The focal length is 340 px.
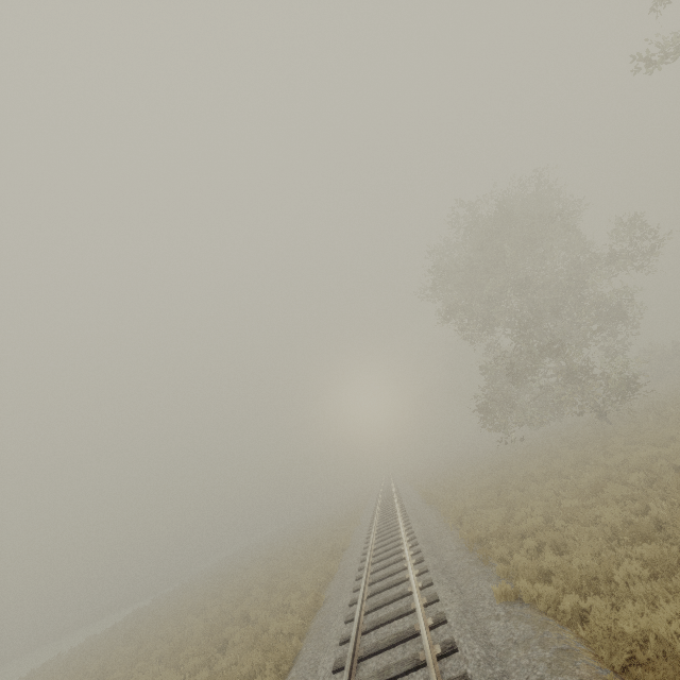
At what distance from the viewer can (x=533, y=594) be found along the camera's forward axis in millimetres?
6844

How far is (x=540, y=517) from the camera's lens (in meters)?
10.4

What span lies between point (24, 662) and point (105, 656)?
114 ft

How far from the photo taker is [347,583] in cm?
1215

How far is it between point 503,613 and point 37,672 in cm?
3386

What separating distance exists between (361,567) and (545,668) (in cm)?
922

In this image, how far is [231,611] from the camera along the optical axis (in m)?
16.9

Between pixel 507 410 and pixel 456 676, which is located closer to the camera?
pixel 456 676

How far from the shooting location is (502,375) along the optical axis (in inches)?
1111

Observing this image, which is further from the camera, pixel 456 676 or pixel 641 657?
pixel 456 676

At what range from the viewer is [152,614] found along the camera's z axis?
82.0 feet

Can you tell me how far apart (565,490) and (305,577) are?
12096 millimetres

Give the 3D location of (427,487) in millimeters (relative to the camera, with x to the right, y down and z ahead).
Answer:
(7618, 12788, 29547)

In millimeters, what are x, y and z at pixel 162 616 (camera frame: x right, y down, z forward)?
(-12481, 19410, 23844)

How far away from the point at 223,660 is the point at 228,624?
529cm

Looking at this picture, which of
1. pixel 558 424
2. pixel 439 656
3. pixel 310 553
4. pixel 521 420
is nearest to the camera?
pixel 439 656

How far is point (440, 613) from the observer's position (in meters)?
7.10

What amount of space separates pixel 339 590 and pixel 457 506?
23.7ft

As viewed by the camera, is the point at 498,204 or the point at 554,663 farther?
the point at 498,204

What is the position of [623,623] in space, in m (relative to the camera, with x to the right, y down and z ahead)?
(4.11, 4.11, 4.93)

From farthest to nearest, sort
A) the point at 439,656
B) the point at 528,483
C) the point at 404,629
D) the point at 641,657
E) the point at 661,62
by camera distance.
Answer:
the point at 528,483, the point at 661,62, the point at 404,629, the point at 439,656, the point at 641,657
